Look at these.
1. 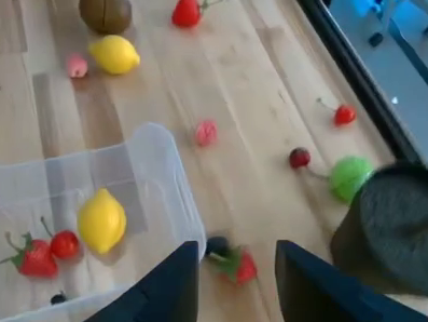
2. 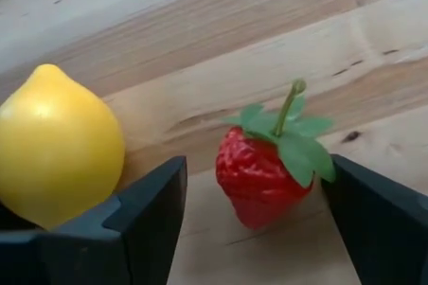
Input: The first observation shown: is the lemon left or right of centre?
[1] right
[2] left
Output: [2] left
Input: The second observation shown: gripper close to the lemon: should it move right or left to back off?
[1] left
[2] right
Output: [2] right
